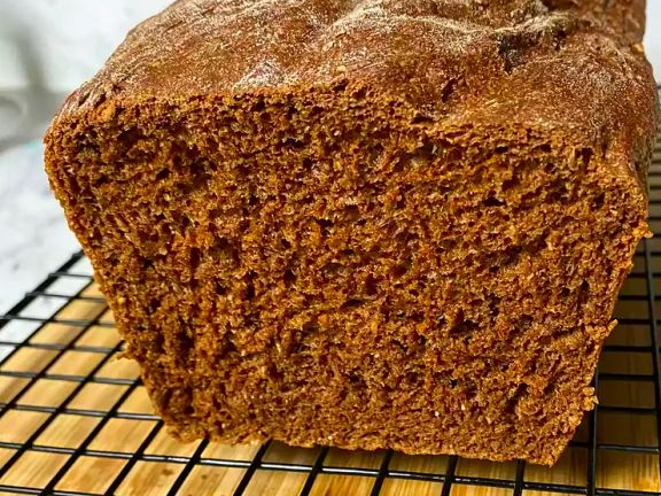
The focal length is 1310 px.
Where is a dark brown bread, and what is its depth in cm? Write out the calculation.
Location: (372, 187)
Edge pixels: (101, 284), (652, 86)
Span in the image = √((652 - 101)² + (284 - 86)²) = 585 px
True span ≈ 11.3 cm
Distance = focal length × true span / span in the image = 1310 × 11.3 / 585 = 25.3 cm
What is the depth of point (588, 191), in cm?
23.3
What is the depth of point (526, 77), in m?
0.244
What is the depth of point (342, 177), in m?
0.241
